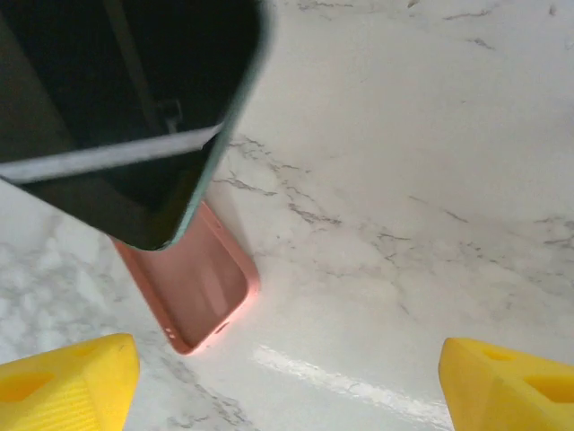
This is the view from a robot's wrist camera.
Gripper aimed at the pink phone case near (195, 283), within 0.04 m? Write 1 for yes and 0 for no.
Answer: 0
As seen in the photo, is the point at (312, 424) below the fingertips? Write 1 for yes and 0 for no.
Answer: 1
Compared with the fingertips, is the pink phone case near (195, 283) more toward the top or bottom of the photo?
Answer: top
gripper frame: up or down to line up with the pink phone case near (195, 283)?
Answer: down
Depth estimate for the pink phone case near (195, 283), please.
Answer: 0.211 m
